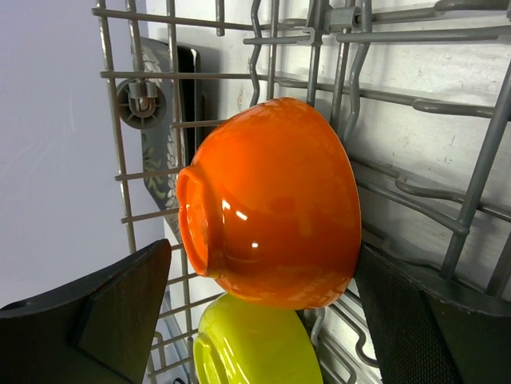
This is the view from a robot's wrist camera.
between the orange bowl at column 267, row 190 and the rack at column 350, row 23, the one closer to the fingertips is the orange bowl.
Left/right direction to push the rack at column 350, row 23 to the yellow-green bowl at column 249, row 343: left.
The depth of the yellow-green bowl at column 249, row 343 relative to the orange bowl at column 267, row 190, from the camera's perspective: farther.
